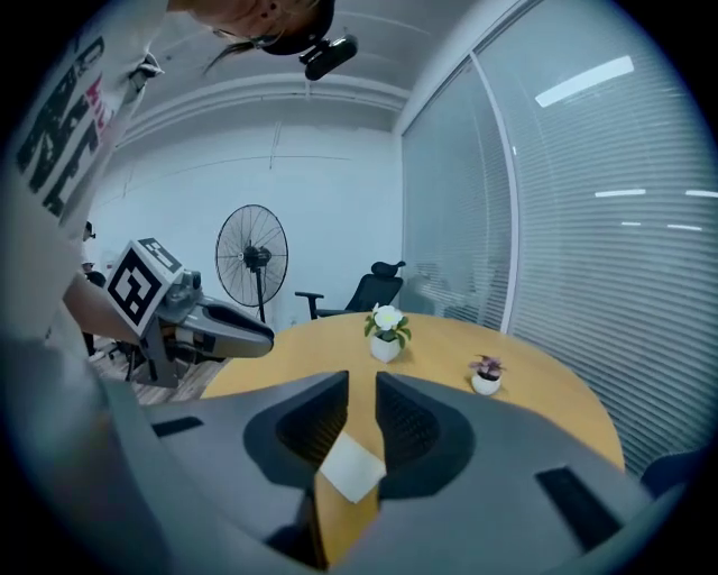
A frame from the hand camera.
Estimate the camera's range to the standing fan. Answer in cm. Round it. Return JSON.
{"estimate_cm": 117}
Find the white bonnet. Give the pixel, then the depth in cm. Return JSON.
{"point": null, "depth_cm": null}
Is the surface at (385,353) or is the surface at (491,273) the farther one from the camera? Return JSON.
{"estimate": "surface at (491,273)"}
